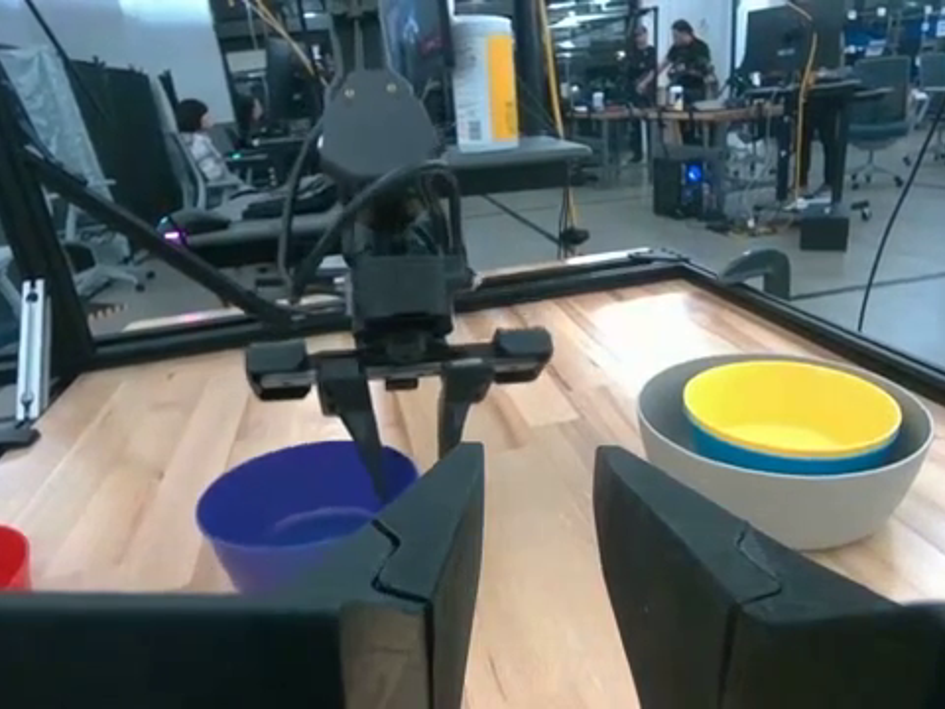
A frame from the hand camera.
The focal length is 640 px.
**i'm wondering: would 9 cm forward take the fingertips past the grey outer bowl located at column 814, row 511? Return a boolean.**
False

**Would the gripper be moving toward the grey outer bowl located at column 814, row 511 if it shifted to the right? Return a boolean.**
True

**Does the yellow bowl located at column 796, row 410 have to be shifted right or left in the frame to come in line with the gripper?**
Left

